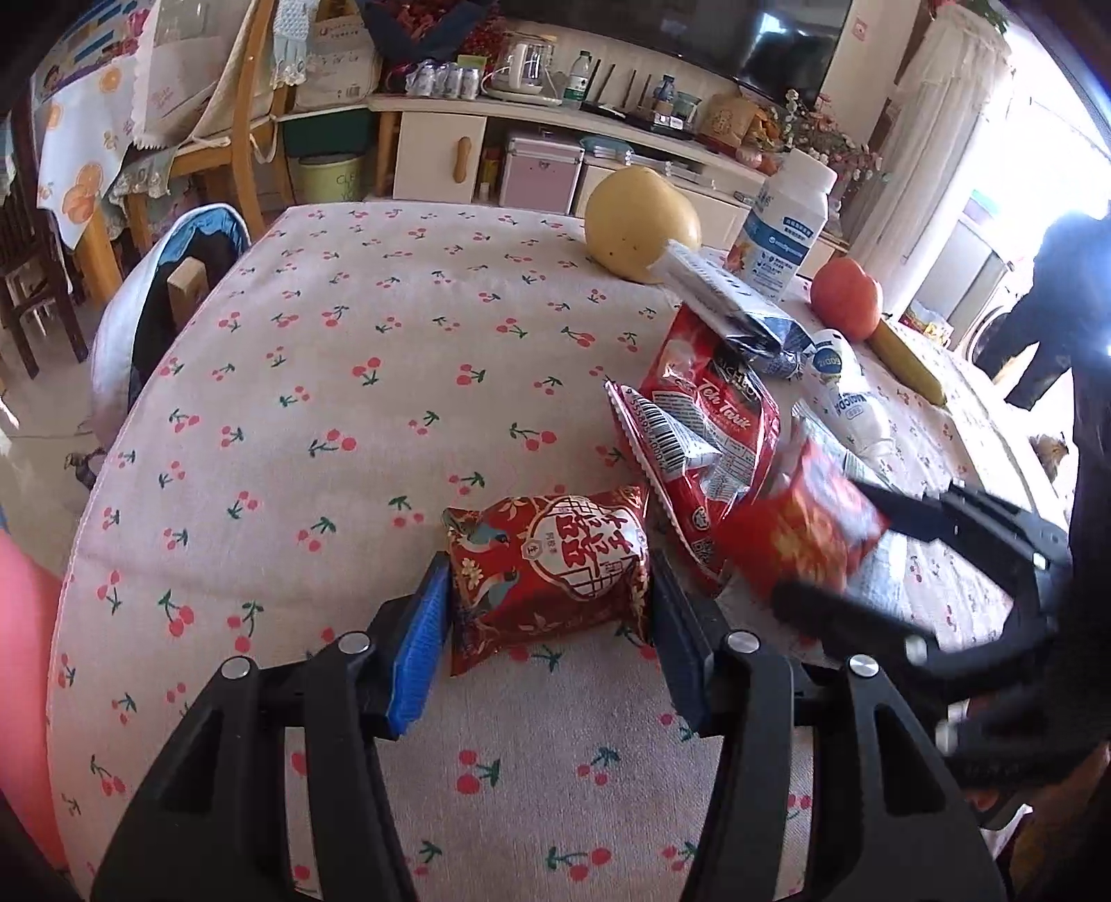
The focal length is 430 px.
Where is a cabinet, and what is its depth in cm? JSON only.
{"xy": [445, 146], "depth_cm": 93.2}
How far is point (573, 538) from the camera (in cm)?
10.8
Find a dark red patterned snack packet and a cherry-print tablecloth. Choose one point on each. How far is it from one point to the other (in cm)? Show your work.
Dark red patterned snack packet: at (549, 569), depth ≈ 10.4 cm
Cherry-print tablecloth: at (313, 361), depth ≈ 16.7 cm
Gap across the image ≈ 12.7 cm
Depth gap = 16.7 − 10.4 = 6.3 cm
Straight-line distance = √(gap across the image² + depth gap²) = √(12.7² + 6.3²) = 14.2 cm
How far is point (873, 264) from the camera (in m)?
1.221
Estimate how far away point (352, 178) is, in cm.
99.6
